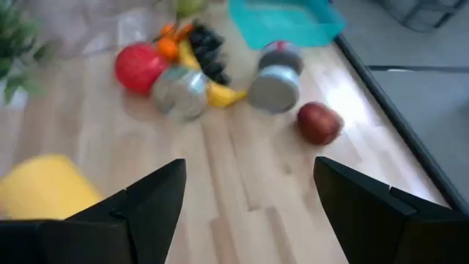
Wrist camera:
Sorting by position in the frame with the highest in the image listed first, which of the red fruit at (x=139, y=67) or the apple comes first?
the red fruit

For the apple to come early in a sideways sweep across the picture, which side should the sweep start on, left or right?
right

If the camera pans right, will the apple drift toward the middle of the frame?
yes

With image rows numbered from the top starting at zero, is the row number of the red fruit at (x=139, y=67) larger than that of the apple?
no

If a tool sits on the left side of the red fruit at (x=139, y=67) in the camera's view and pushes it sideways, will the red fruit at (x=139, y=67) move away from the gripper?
no

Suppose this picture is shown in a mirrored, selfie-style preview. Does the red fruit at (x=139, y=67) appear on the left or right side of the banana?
right

